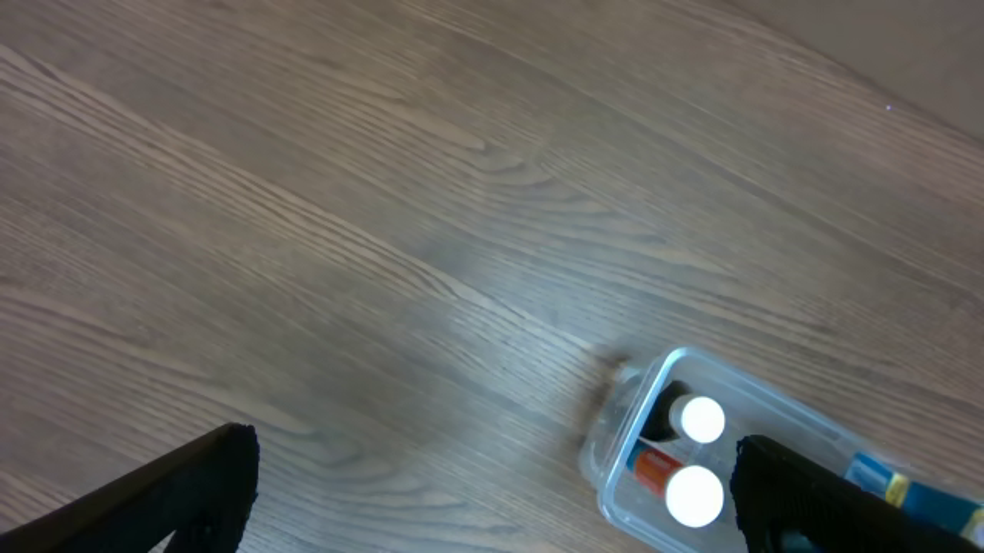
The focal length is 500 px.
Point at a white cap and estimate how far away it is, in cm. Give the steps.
Position in the image: (695, 490)
Edge pixels: (666, 496), (723, 496)
Apparent size = 723 − 666 = 57 px
Real size ≈ 3.3 cm
Depth = focal length × real size / apparent size = 500 × 3.3 / 57 = 28.9 cm
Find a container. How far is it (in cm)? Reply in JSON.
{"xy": [801, 435], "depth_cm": 44.8}
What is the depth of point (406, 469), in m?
0.406
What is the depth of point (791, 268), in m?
0.471
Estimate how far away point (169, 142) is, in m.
0.416
